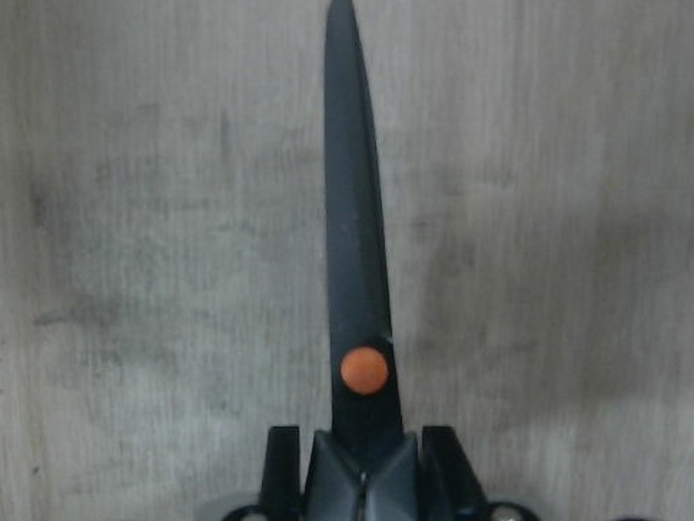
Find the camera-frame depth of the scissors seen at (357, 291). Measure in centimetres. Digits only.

15.0

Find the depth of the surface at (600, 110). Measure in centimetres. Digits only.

16.6

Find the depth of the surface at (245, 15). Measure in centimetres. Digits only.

16.1

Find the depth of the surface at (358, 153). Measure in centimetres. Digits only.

15.4

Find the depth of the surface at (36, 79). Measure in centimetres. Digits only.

16.3

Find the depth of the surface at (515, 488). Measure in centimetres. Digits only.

18.2

